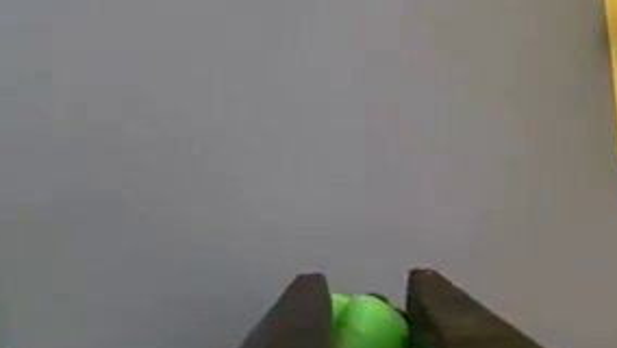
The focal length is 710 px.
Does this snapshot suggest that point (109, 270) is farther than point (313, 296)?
Yes

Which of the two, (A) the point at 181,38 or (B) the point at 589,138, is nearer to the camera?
(A) the point at 181,38

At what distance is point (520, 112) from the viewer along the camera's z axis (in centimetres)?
15.2

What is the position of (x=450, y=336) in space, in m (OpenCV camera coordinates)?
(0.016, 0.019, 0.082)

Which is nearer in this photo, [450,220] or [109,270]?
[109,270]

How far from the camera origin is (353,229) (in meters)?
0.137

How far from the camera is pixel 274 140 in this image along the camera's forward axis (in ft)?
0.446

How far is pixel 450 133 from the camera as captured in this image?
0.481 ft

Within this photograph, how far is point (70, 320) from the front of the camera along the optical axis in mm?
120

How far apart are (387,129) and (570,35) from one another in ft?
0.164

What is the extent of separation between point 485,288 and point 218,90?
0.066m

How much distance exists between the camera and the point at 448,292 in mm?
97

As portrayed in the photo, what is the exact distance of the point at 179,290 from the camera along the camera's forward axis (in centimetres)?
12.6

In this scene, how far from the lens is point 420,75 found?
0.147 meters

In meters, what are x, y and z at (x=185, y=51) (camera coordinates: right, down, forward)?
(-0.023, -0.023, 0.134)

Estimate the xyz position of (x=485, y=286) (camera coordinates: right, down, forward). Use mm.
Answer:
(36, 23, 143)

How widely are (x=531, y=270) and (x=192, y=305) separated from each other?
70mm

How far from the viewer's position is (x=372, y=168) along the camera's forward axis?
14.0 centimetres

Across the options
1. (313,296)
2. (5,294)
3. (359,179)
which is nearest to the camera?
(313,296)

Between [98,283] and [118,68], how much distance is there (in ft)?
0.128

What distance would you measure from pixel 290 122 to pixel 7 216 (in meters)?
0.054

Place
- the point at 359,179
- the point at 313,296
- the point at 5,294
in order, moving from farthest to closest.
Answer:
the point at 359,179 → the point at 5,294 → the point at 313,296
